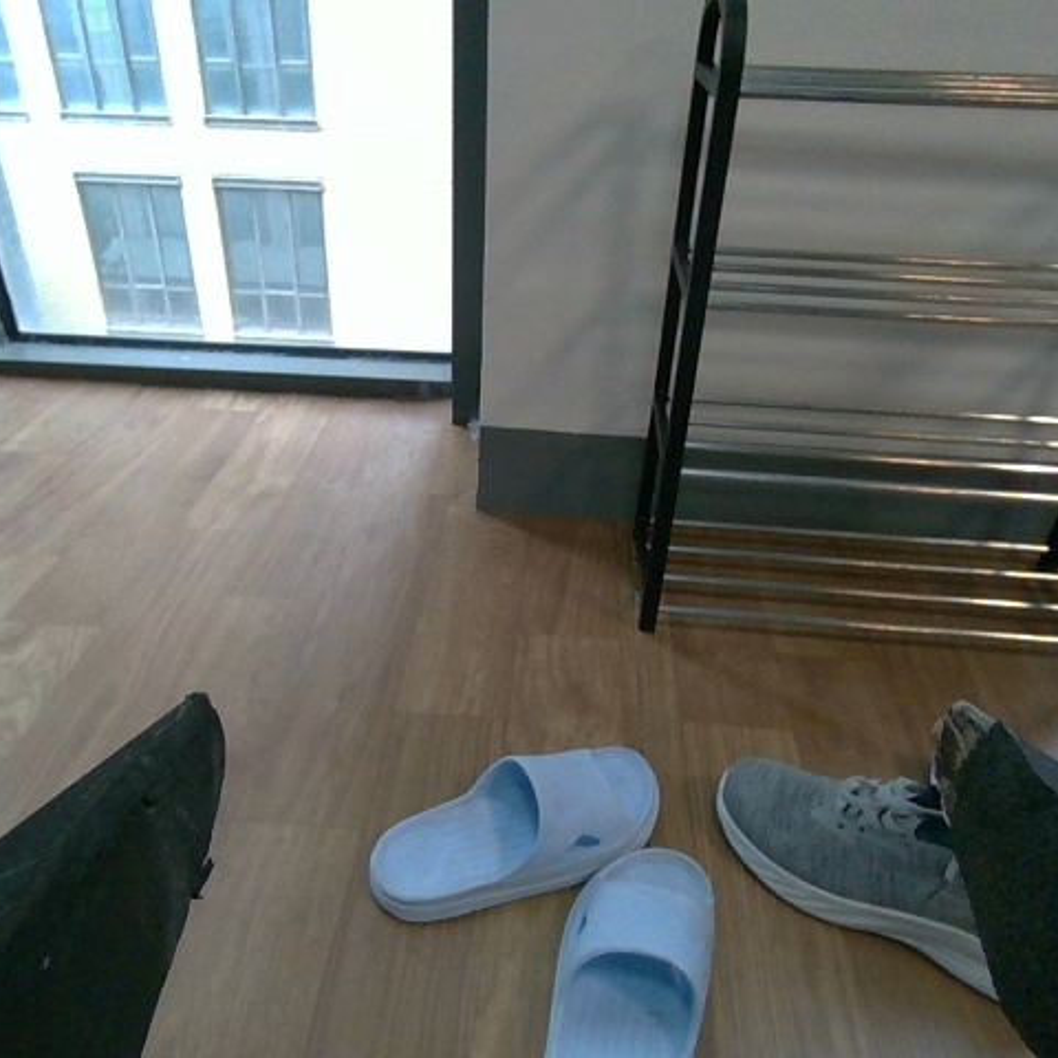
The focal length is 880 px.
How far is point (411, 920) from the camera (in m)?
0.622
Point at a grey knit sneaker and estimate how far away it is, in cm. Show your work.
Position in the image: (854, 849)
Edge pixels: (842, 923), (908, 781)
Size in pixels = √((908 − 842)² + (923 − 781)²) = 157 px
Actual size ≈ 11.8 cm
Distance = focal length × actual size ÷ size in pixels = 880 × 11.8 ÷ 157 = 66.1 cm
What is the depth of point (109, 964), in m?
0.076
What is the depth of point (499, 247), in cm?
91.0
